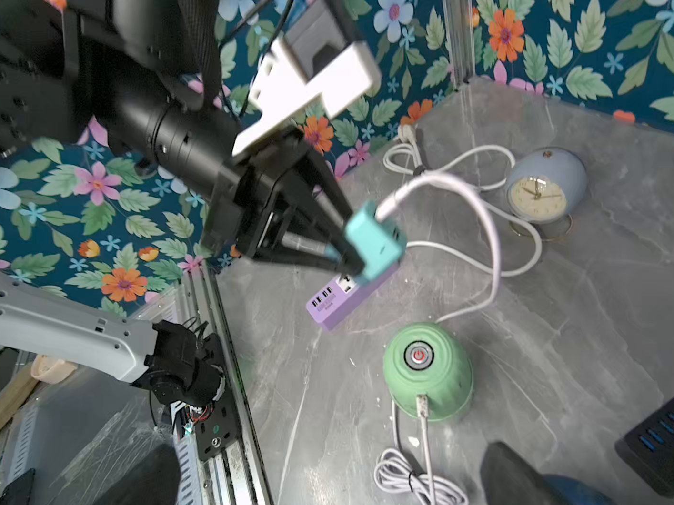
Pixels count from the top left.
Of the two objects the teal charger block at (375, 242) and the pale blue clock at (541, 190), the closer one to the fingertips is the teal charger block.
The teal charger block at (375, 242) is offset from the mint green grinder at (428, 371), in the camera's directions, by 0.066 meters left, 0.105 meters up and 0.094 meters back.
